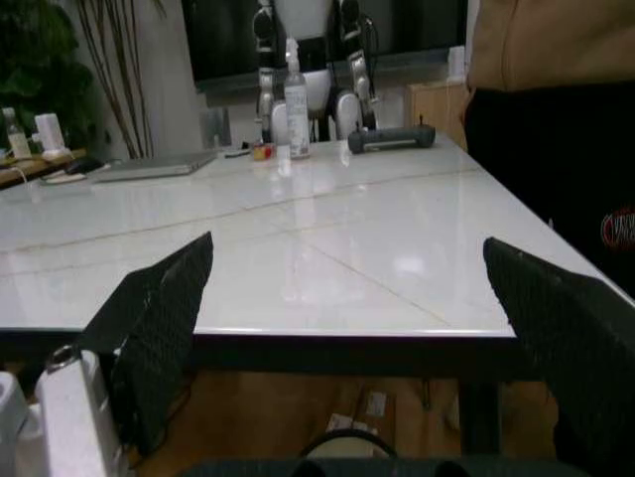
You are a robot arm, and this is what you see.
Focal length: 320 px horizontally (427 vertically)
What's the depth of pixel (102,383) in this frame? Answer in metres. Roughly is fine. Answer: 0.07
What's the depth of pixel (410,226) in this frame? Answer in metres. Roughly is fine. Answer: 0.44
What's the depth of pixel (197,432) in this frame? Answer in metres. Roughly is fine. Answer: 1.26
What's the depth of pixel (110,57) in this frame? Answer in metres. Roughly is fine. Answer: 2.54
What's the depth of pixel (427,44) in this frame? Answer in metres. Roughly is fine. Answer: 2.22
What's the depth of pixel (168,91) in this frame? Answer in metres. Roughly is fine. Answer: 2.75
